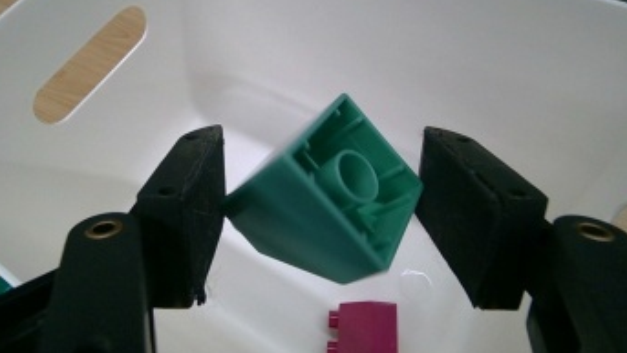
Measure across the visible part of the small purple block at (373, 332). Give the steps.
True size: about 3.1 cm
Edges: (337, 332), (395, 332)
Size in pixels = 395 - 337 = 58 px
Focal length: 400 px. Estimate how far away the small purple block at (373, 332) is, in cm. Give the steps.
Distance from the camera = focal length * true size / size in pixels = 400 * 3.1 / 58 = 21.4 cm
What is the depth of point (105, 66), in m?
0.354
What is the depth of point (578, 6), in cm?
14.9
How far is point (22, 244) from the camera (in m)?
0.156
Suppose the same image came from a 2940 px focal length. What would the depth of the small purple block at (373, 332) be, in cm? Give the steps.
Distance from the camera = focal length * true size / size in pixels = 2940 * 3.1 / 58 = 157.1 cm
